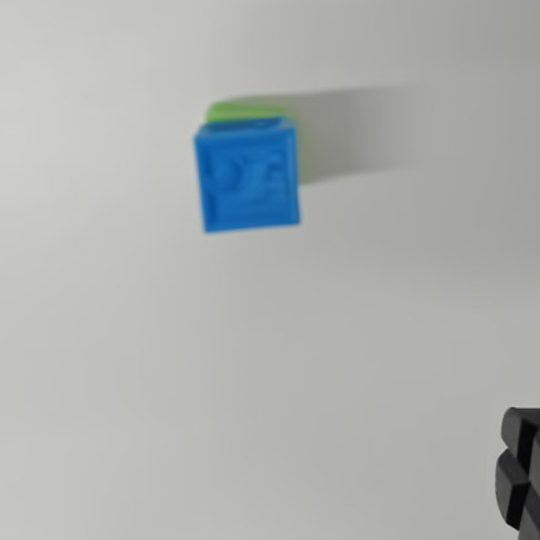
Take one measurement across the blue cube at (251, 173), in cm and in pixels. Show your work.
Actual size: about 5.2 cm
Opposite edges: (199, 178), (296, 169)
Size in pixels = sqrt((296 - 199)^2 + (178 - 169)^2) = 97 px
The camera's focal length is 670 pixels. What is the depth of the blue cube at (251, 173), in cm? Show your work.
Distance from the camera = focal length * actual size / size in pixels = 670 * 5.2 / 97 = 35.9 cm
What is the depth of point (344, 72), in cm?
44.2
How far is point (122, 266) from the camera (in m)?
0.481
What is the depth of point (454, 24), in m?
0.433
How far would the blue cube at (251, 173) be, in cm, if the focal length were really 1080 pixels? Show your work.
Distance from the camera = focal length * actual size / size in pixels = 1080 * 5.2 / 97 = 57.9 cm
